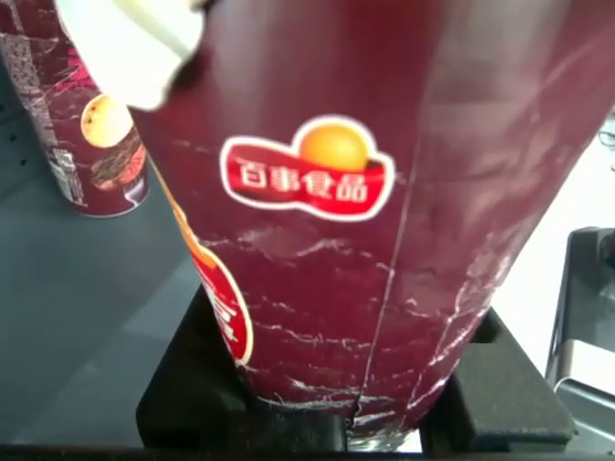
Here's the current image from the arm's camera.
**whether the spot at pixel [199, 85] is farther from the viewer than the spot at pixel [262, 336]**
no

**Does the spot at pixel [604, 286] fall at a range of less than 19 cm from the camera?**
no

**What is the Euclidean distance between the spot at pixel [586, 402] and the spot at pixel [422, 62]?**
My estimate is 47.6 cm.

